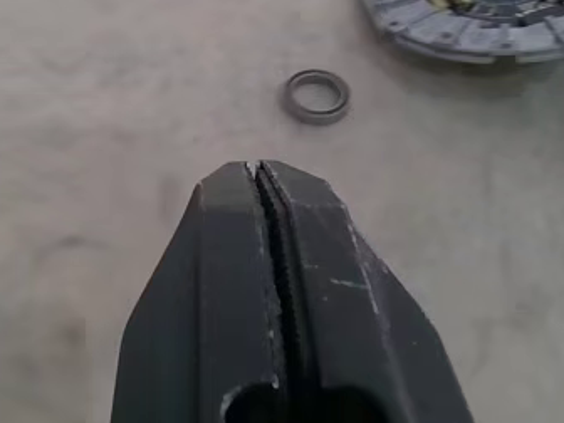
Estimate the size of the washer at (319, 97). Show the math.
Physical size ~ 1.9 cm
Opposite edges: (282, 97), (349, 97)
Size in the image = 349 - 282 = 67 px
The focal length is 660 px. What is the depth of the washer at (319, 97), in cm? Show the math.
Distance from the camera = focal length * physical size / size in the image = 660 * 1.9 / 67 = 18.7 cm
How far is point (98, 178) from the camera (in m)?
0.175
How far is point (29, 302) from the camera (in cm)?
15.1
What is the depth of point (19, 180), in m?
0.175
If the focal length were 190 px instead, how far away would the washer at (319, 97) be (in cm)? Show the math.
Distance from the camera = focal length * physical size / size in the image = 190 * 1.9 / 67 = 5.4 cm
